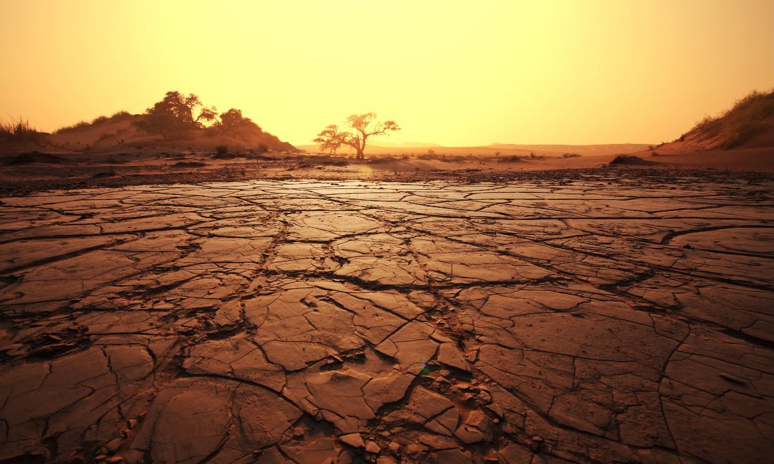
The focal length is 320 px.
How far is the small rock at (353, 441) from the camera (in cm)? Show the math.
Endpoints: (340, 441), (362, 438)
Real size ≈ 7.3 cm
Size in the image = √((362 − 340)² + (441 − 438)²) = 22 px
Depth = focal length × real size ÷ size in the image = 320 × 7.3 ÷ 22 = 106.2 cm
